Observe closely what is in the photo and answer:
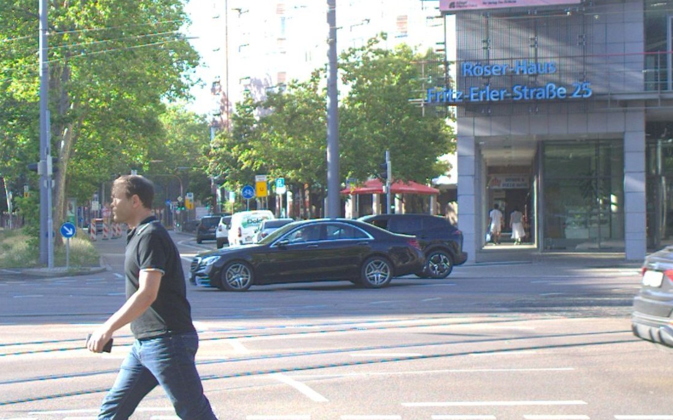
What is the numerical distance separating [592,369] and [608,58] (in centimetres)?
4389

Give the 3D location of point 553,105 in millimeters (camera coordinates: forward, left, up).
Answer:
(64171, -6599, 3162)

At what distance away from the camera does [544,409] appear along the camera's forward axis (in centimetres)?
1704

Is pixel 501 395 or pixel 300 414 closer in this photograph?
pixel 300 414

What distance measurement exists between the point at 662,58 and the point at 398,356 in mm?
41524

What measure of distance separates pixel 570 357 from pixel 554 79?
4184cm

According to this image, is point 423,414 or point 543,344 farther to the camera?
point 543,344

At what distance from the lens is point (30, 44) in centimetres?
7622

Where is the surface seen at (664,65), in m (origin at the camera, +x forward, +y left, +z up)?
(63.16, -9.76, 4.29)

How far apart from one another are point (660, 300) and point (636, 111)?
45.9 meters

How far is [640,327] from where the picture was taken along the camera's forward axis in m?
18.1

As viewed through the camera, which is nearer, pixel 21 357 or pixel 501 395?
pixel 501 395

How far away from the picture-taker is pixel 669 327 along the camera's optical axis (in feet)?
59.1

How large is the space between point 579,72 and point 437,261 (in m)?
19.6

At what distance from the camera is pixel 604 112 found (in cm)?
6371

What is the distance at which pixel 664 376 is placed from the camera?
19686 mm

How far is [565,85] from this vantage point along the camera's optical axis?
6252 centimetres

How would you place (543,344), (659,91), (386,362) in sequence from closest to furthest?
(386,362)
(543,344)
(659,91)

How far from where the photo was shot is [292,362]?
22.2 m

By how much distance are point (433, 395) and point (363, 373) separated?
2.61m

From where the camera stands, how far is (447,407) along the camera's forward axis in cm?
1698

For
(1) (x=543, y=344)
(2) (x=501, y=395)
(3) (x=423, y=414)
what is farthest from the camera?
(1) (x=543, y=344)

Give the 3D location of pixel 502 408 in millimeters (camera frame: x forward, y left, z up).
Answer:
(17011, -1343, -1597)
